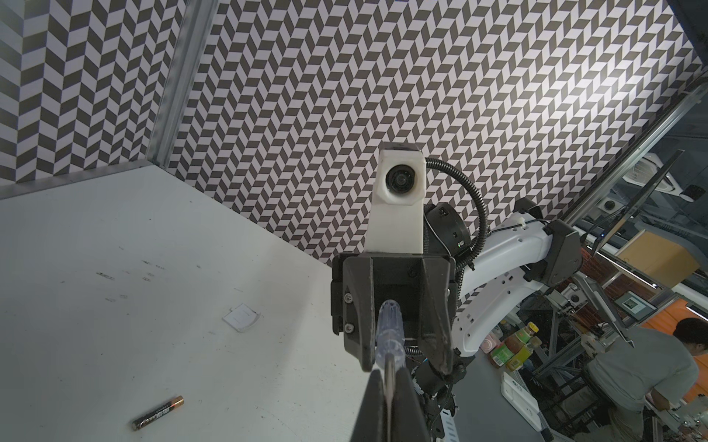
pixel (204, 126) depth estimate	60.9 cm
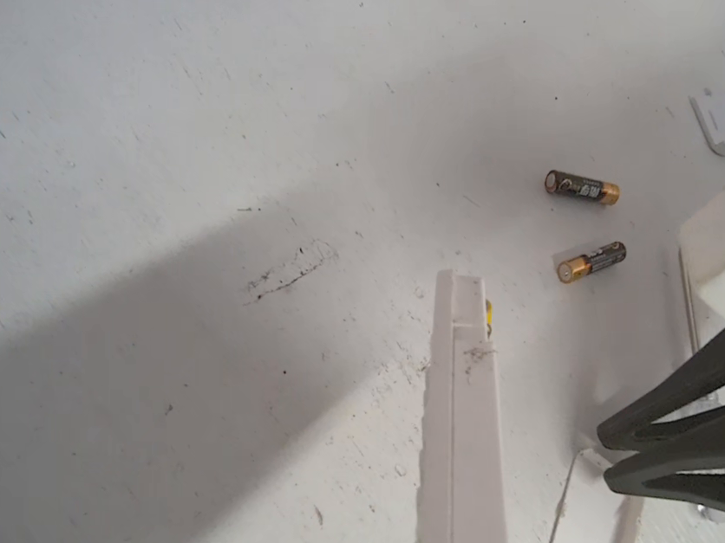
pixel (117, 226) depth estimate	21.2 cm
